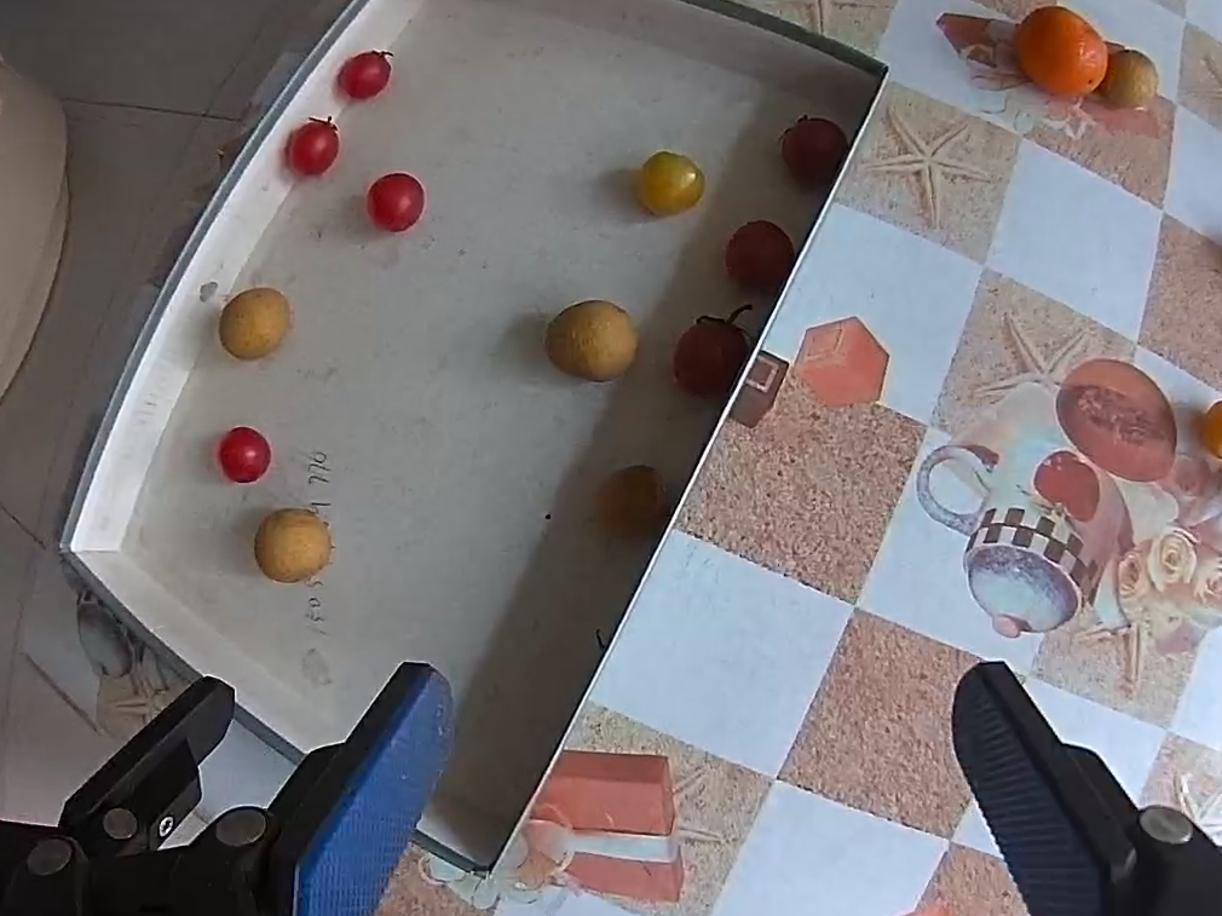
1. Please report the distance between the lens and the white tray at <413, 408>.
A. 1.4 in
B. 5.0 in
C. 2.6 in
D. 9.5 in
D. 9.5 in
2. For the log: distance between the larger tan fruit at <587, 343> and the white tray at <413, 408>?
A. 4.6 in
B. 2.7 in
B. 2.7 in
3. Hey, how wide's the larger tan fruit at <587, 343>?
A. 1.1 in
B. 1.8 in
A. 1.1 in
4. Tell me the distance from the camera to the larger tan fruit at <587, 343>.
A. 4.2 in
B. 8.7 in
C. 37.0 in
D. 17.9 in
B. 8.7 in
